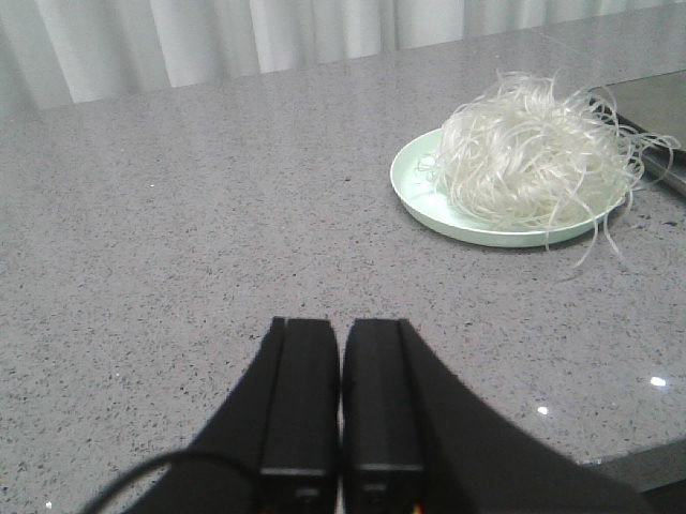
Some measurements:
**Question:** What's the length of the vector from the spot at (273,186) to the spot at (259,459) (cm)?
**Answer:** around 43.1 cm

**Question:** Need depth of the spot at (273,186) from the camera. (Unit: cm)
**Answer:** around 49.3 cm

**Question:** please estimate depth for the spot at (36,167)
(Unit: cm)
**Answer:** around 58.0 cm

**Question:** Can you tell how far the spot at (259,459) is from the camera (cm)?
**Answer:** around 7.2 cm

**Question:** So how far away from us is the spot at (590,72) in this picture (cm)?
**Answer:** around 63.5 cm

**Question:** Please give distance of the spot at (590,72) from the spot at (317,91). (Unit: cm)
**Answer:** around 33.2 cm

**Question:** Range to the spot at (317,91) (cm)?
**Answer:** around 68.2 cm

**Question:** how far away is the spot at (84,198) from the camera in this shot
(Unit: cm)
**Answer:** around 51.2 cm

